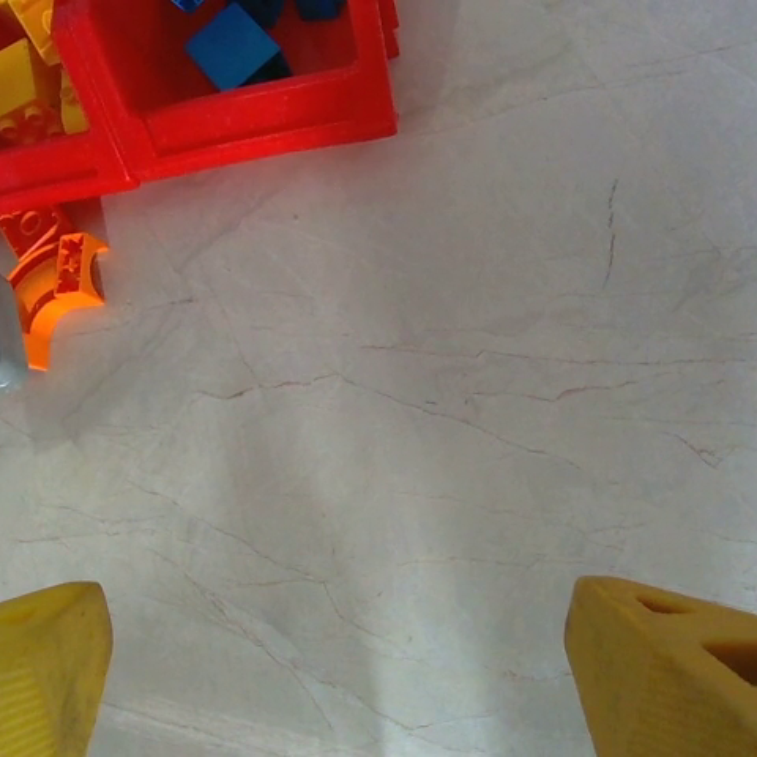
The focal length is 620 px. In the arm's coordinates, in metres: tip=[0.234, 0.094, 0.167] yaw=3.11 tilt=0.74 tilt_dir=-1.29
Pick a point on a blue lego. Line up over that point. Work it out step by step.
Blue lego: at (234, 51)
Spot straight below the gripper: (446, 560)
Gap right in the picture ~ -0.076 m
Gap up in the picture ~ 0.216 m
Picture right, in the arm's axes = (cos(yaw), sin(yaw)) = (cos(3.11), sin(3.11)) = (-1.000, 0.032)
Picture up, in the arm's axes = (-sin(yaw), cos(yaw)) = (-0.032, -1.000)
Move = gap right * picture right + gap up * picture up = -0.076 * (-1.000, 0.032) + 0.216 * (-0.032, -1.000) = (0.069, -0.218) m
Goal = tip + move = (0.234, 0.094) + (0.069, -0.218) = (0.303, -0.124) m
Distance to move = sqrt(0.069**2 + (-0.218)**2) = 0.229 m
Lined up already (within 0.02 m)? 0.229 >= 0.02, so no
